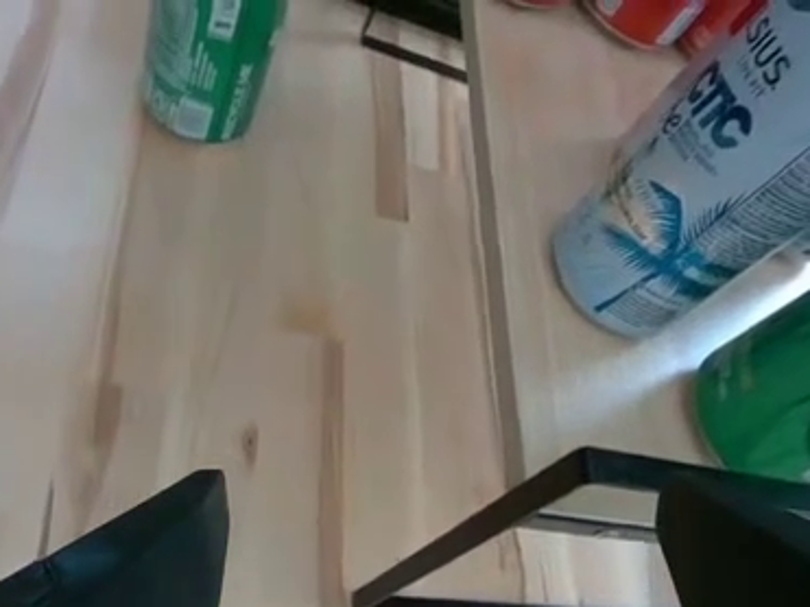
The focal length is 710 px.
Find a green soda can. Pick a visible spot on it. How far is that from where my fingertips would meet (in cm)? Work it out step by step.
Where the fingertips would meet: pixel (463, 507), depth ≈ 10.9 cm
Green soda can: pixel (212, 36), depth ≈ 33.9 cm
Forward = object depth - fingertip depth = 33.9 - 10.9 = 23.0 cm
Right of the fingertips ≈ -9.8 cm
Down from the fingertips ≈ -18.6 cm
Straight-line distance = sqrt(forward^2 + right^2 + down^2) = sqrt(23.0^2 + (-9.8)^2 + (-18.6)^2) = 31.2 cm
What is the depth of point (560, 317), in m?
0.255
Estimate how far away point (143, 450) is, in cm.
32.1
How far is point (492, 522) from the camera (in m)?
0.225
